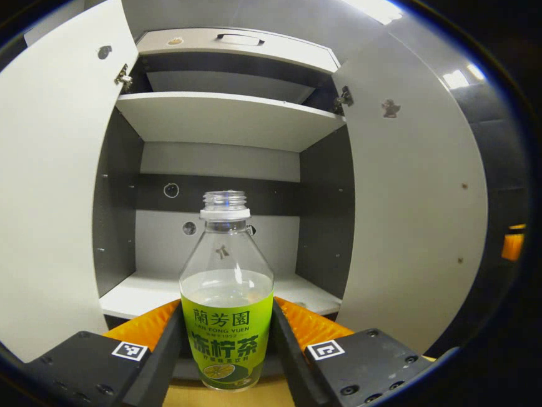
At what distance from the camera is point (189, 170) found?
531 millimetres

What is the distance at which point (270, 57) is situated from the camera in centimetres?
35.9

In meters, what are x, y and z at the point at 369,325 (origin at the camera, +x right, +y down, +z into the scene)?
(0.193, 0.237, 0.260)

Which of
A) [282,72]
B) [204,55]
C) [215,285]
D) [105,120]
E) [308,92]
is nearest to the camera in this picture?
[215,285]

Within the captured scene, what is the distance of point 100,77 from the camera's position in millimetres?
164

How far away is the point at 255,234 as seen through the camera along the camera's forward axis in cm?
58.1

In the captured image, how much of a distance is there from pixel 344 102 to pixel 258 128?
228 millimetres

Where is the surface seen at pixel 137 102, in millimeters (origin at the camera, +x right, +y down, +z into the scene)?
(-251, -237, 282)

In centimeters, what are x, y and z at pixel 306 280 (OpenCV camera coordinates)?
(11.4, 24.9, 53.9)

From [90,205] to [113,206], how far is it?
0.408ft

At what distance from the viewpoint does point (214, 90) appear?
1.638 feet

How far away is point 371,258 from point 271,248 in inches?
13.27

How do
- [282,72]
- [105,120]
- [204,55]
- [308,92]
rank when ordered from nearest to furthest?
[105,120] < [204,55] < [282,72] < [308,92]

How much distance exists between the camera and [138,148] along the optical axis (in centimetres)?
45.0

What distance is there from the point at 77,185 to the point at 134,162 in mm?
298

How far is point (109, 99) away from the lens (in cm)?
21.6

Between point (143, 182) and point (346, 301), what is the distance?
2.019ft

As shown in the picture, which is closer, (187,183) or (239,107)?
(239,107)

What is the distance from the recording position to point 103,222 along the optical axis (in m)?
0.277

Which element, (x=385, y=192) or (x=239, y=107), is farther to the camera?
(x=239, y=107)

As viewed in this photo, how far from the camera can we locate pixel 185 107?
343 millimetres

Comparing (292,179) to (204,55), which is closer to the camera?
(204,55)

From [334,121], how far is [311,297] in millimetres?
463
